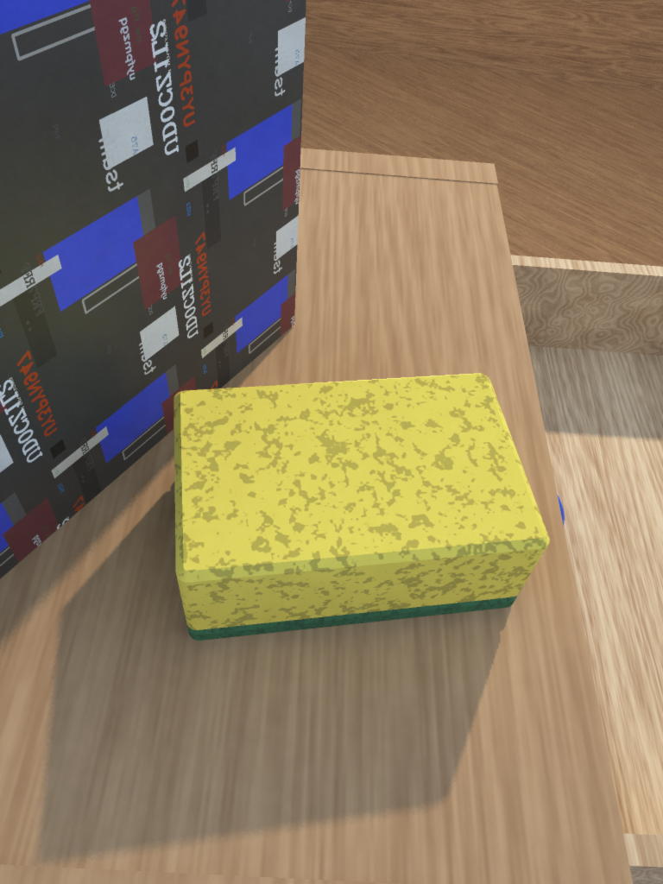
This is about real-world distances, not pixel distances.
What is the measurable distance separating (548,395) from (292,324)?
0.562 ft

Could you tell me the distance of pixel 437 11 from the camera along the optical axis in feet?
11.138

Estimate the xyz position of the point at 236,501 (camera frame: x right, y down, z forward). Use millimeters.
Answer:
(-24, 15, 183)

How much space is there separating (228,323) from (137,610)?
0.314 feet

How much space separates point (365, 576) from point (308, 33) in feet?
12.974

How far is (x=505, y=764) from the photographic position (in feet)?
0.603

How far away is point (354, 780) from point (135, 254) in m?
0.143

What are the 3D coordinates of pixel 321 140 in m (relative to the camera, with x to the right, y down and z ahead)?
(-0.042, -1.274, 3.041)

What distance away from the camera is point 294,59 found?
0.197m

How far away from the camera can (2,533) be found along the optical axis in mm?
195

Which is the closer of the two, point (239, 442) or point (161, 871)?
point (161, 871)

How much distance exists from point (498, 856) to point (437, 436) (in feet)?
0.344

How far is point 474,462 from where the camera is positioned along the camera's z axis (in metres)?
0.196

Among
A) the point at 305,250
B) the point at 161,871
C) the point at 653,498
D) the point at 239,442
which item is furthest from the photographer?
the point at 653,498

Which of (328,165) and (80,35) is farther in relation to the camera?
(328,165)

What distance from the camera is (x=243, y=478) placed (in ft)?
0.616

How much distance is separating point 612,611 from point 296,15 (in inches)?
10.05

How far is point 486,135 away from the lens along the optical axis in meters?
3.155

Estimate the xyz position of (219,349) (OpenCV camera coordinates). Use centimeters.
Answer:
(-3.7, -3.1, 24.1)

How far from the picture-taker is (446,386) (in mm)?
213

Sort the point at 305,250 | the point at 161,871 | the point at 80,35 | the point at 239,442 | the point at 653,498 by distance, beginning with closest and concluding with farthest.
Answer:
the point at 80,35 < the point at 161,871 < the point at 239,442 < the point at 305,250 < the point at 653,498

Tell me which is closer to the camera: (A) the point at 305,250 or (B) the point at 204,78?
(B) the point at 204,78

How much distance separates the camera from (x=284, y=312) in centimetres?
26.6
